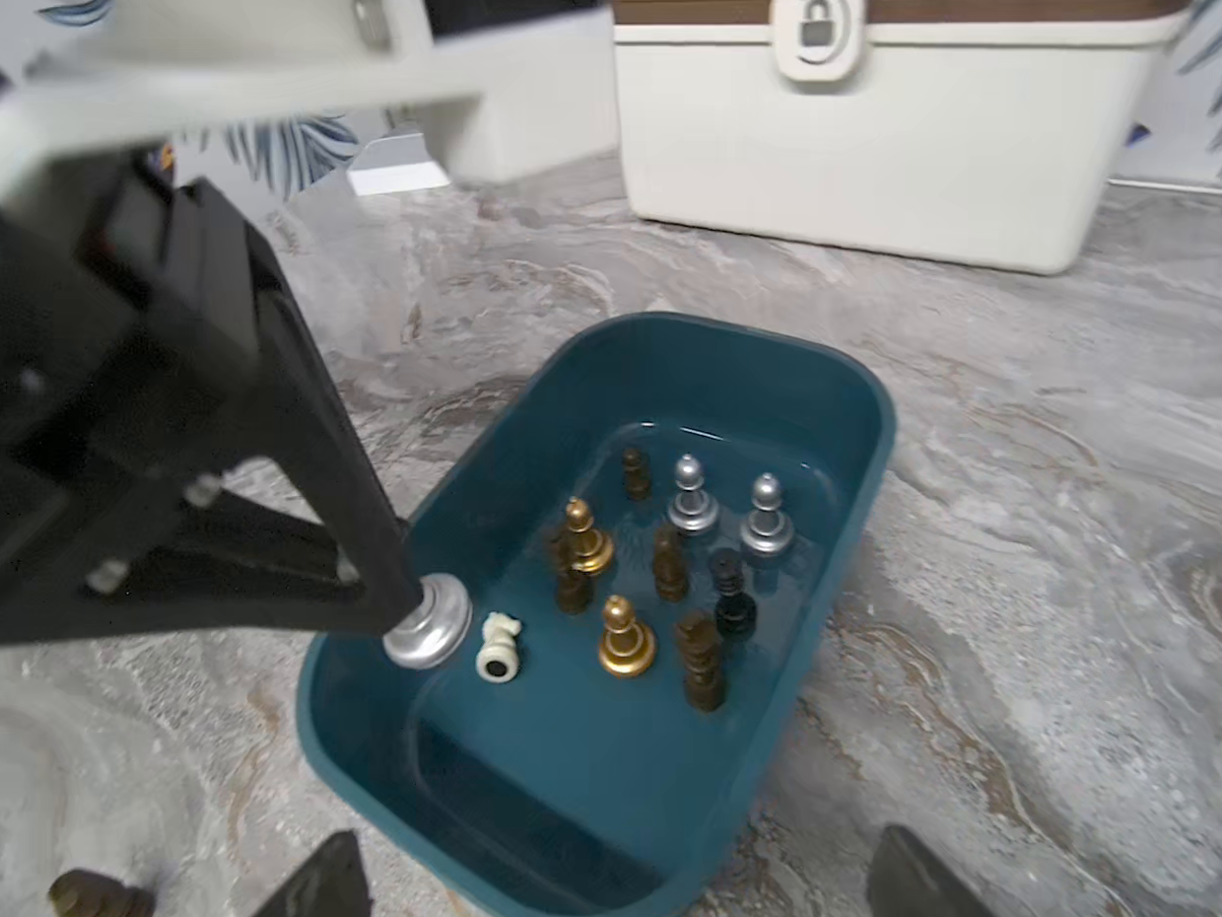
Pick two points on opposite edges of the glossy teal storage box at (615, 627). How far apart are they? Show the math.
Real span ≈ 24.5 cm
Edges: (428, 867), (833, 351)
Span in pixels = √((833 − 428)² + (867 − 351)²) = 656 px
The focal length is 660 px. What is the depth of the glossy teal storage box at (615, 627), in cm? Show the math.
Depth = focal length × real span ÷ span in pixels = 660 × 24.5 ÷ 656 = 24.6 cm
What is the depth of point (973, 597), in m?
0.28
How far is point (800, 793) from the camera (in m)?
0.25
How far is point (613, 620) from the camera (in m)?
0.26
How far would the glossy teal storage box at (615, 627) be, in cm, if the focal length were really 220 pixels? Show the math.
Depth = focal length × real span ÷ span in pixels = 220 × 24.5 ÷ 656 = 8.2 cm
